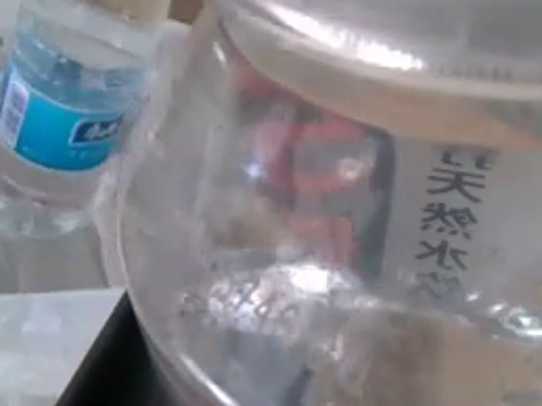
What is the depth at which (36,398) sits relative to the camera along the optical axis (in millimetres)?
275

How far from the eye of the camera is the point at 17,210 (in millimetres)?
362

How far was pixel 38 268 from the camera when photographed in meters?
0.365

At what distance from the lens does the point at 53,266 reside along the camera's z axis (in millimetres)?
368

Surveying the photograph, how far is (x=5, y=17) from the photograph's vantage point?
372mm

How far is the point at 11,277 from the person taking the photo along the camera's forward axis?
14.15 inches

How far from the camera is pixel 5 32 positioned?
1.232ft

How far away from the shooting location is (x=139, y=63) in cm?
31.8
